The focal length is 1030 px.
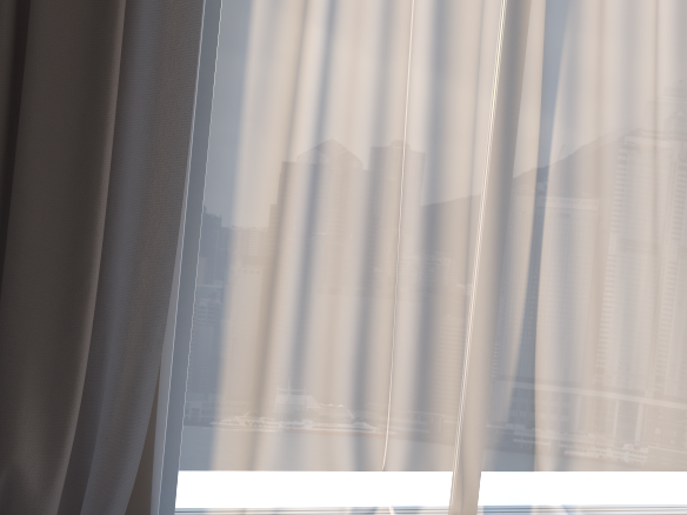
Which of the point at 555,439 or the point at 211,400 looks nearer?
the point at 211,400

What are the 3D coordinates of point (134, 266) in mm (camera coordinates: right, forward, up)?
(-468, 2521, -17)

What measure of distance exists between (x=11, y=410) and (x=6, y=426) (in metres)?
0.03

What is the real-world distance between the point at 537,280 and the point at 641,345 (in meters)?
0.36

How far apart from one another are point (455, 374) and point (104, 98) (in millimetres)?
1092

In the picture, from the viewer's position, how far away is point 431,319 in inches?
107

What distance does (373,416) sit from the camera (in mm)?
2707

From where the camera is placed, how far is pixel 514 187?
269cm

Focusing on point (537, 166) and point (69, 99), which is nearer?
point (69, 99)

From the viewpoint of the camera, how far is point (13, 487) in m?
2.42

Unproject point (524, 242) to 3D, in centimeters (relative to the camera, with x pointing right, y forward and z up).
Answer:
(47, 270, 4)

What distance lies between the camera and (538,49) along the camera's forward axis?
2.63 meters

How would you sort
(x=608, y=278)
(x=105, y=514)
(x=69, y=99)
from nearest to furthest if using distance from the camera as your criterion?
(x=69, y=99) < (x=105, y=514) < (x=608, y=278)

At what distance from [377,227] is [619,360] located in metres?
0.80

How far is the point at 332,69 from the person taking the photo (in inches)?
103

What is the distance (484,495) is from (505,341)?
1.48 feet

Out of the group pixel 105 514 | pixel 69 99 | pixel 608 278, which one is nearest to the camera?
pixel 69 99

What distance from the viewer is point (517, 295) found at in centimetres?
272

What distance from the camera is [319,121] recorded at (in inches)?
105

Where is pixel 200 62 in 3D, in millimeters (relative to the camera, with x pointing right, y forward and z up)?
(-338, 2579, 470)

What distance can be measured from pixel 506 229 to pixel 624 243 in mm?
349

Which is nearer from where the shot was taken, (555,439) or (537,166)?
(537,166)

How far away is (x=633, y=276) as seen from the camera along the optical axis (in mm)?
2790
